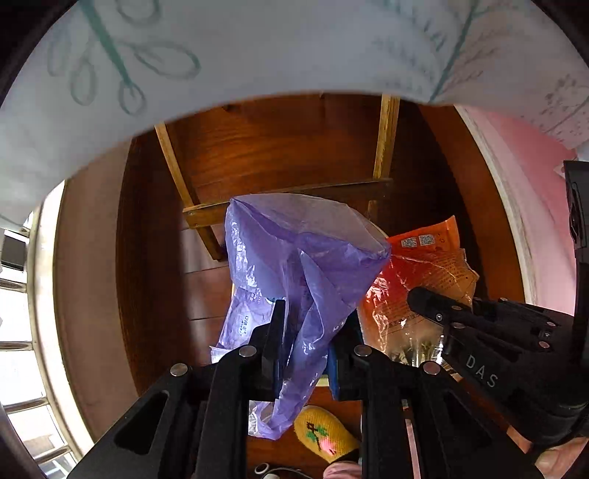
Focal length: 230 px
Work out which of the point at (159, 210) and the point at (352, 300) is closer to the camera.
the point at (352, 300)
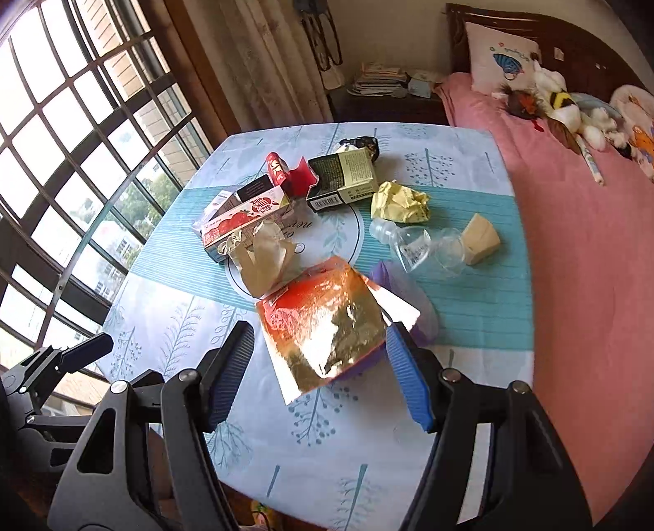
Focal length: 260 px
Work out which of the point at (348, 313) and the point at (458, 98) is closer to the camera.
the point at (348, 313)
